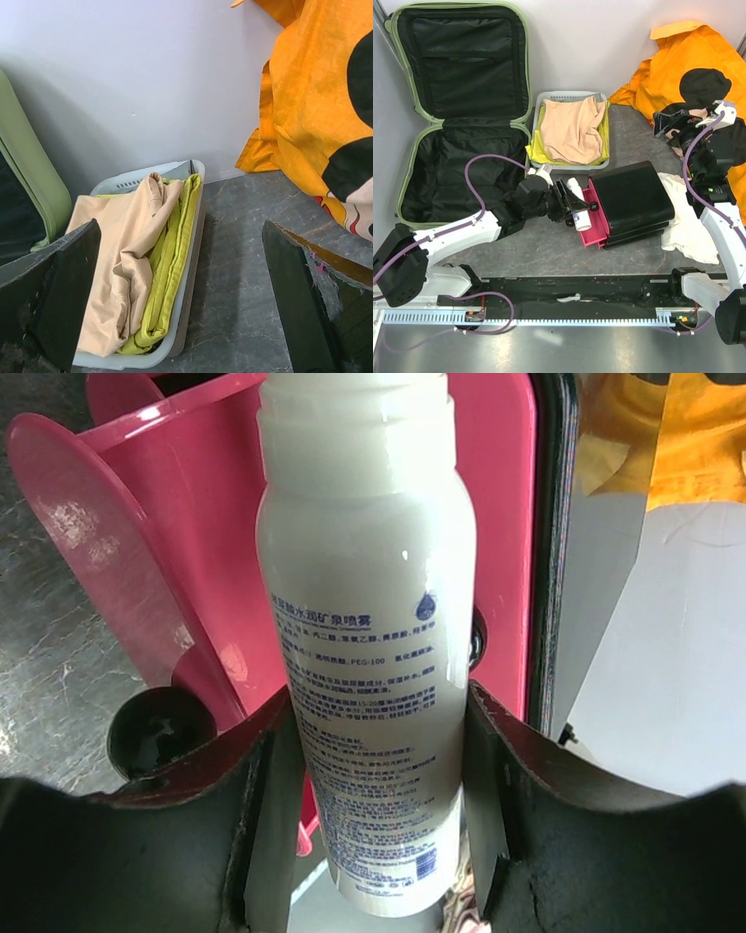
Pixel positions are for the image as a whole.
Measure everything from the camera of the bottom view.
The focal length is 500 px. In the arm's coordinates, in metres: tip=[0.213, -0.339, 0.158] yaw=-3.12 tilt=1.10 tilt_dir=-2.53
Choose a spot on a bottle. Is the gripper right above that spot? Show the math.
Bottle: pixel (365, 641)
Going straight down, the gripper lands at: (105, 612)
Error right in the picture ~ -0.040 m, ignoring height (the point only appears right of the landing spot because of the viewpoint)
Error up in the picture ~ 0.035 m, ignoring height (the point only appears below the landing spot because of the viewpoint)
Picture right, in the arm's axes = (cos(yaw), sin(yaw)) = (cos(-3.12), sin(-3.12)) = (-1.000, -0.022)
Picture up, in the arm's axes = (-sin(yaw), cos(yaw)) = (0.022, -1.000)
Move = error right * picture right + error up * picture up = -0.040 * (-1.000, -0.022) + 0.035 * (0.022, -1.000) = (0.041, -0.034) m
New position = tip + move = (0.213, -0.339) + (0.041, -0.034) = (0.254, -0.373) m
Length of the move = sqrt(0.041**2 + (-0.034)**2) = 0.053 m
Lined up (within 0.02 m)? 0.053 >= 0.02, so no
